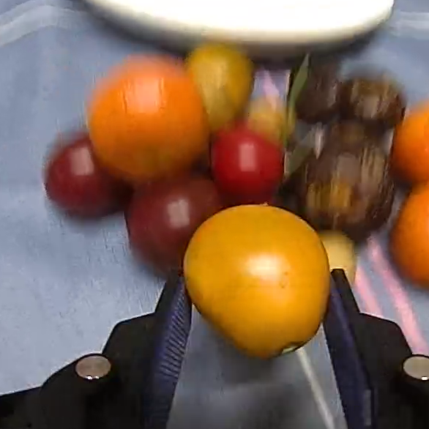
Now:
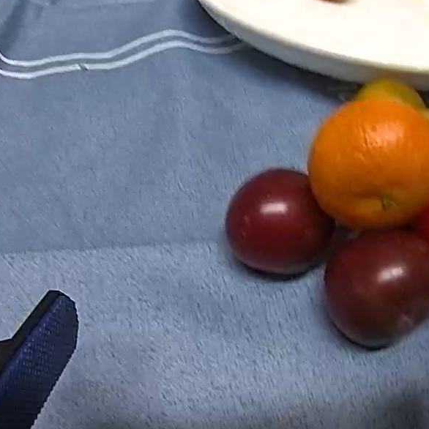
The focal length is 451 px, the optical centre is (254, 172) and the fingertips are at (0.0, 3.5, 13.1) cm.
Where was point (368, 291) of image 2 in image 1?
[155, 229]
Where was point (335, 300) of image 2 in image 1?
[131, 236]
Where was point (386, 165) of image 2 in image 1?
[144, 125]
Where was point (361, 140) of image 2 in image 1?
[122, 105]
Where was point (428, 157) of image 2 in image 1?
[187, 117]
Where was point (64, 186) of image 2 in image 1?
out of view
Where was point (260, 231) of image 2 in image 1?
[70, 180]
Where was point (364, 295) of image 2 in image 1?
[152, 232]
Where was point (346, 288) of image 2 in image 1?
[140, 226]
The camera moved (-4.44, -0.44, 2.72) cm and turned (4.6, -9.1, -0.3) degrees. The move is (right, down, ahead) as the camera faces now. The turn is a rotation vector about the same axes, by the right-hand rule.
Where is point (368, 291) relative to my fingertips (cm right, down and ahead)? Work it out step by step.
In image 1: (155, 229)
Lens distortion: small
Without the rotation = (155, 229) rotated by (-4.6, 9.1, 0.3) degrees = (227, 264)
Shift in x = 227 - 368 = -141 px
Pixels from centre = 227 - 254 = -27 px
Depth = (focal length · move right - pixels from centre · move ahead) / shift = (451 · (-4.44) - (-27) · 2.72) / (-141) = (-2002.44 - (-73.44)) / (-141) = -1929 / (-141) = 13.7 cm
Right of the camera ≈ 3.6 cm
Down from the camera ≈ 3.8 cm
Offset = (right, down, depth) - fingertips = (3.6, 3.8, 13.7) - (0.0, 3.5, 13.1) = (3.6, 0.3, 0.6) cm
Is that point where the fingertips would close? maybe
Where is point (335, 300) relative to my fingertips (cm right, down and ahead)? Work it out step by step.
In image 1: (131, 236)
Lens distortion: small
Without the rotation = (131, 236) rotated by (-4.6, 9.1, 0.3) degrees = (204, 271)
Shift in x = 204 - 335 = -131 px
Pixels from centre = 204 - 254 = -50 px
Depth = (focal length · move right - pixels from centre · move ahead) / shift = (451 · (-4.44) - (-50) · 2.72) / (-131) = (-2002.44 - (-136)) / (-131) = -1866.44 / (-131) = 14.2 cm
Right of the camera ≈ 2.6 cm
Down from the camera ≈ 4.2 cm
Offset = (right, down, depth) - fingertips = (2.6, 4.2, 14.2) - (0.0, 3.5, 13.1) = (2.6, 0.7, 1.1) cm
Is that point where the fingertips would close? maybe
